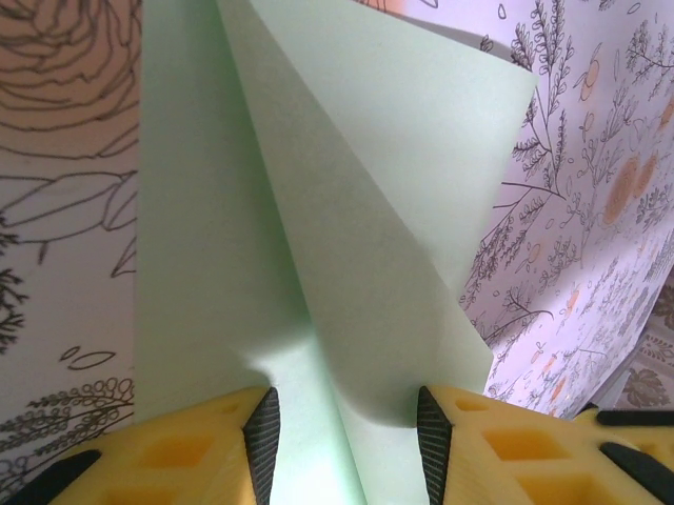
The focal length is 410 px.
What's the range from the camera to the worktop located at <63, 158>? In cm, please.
5.1 centimetres
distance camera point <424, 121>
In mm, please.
92 millimetres
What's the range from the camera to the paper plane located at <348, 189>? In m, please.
0.079 metres
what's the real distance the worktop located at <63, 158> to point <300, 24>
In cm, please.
4.0 centimetres
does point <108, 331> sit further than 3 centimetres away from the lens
Yes
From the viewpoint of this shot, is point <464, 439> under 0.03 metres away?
No
